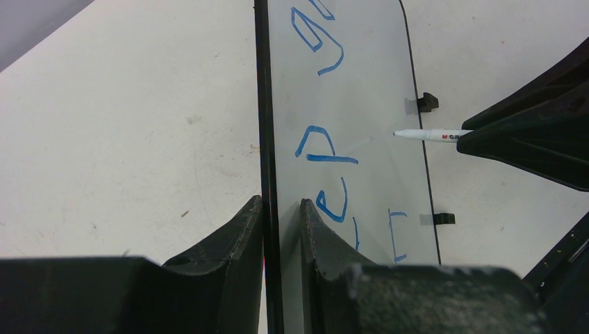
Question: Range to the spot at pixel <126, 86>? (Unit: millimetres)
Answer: about 430 mm

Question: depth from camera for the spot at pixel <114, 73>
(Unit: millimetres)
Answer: about 435 mm

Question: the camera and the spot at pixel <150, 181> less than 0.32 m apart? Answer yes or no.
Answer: no

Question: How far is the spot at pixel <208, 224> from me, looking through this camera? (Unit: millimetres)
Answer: about 394 mm

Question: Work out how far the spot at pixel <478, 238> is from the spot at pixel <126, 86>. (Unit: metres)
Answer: about 0.521 m

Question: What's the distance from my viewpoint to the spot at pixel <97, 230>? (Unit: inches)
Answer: about 15.7 in

